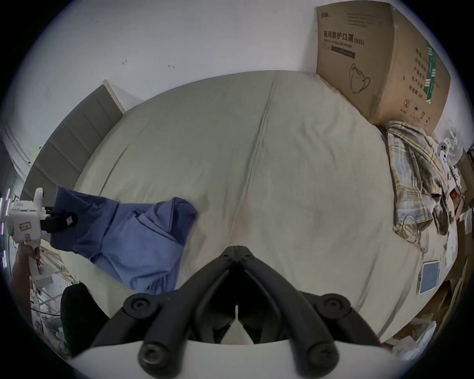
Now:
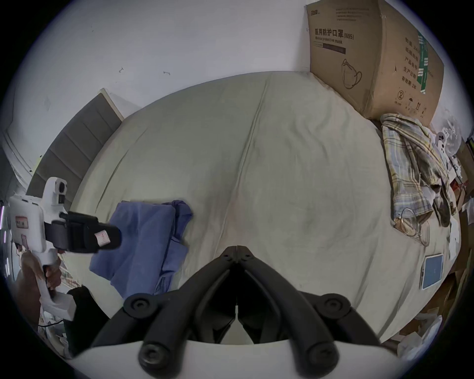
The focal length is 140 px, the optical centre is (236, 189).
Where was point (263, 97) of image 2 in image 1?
[270, 96]
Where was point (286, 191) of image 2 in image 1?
[295, 193]
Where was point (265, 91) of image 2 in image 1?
[272, 91]
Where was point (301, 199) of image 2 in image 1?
[309, 202]
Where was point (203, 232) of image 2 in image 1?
[210, 232]
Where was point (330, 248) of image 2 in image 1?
[336, 251]
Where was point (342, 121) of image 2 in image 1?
[349, 125]
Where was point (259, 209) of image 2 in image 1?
[268, 210]
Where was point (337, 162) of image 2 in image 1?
[344, 167]
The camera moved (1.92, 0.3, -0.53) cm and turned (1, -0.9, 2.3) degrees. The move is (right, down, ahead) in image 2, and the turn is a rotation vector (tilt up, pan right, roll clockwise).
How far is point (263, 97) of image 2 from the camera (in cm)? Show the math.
Match in image 1: (270, 96)
Lens distortion: too large to triangulate
Depth by eye ≈ 42.9 cm
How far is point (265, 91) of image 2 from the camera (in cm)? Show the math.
Match in image 1: (272, 91)
Lens distortion: too large to triangulate
Depth by eye ≈ 45.6 cm
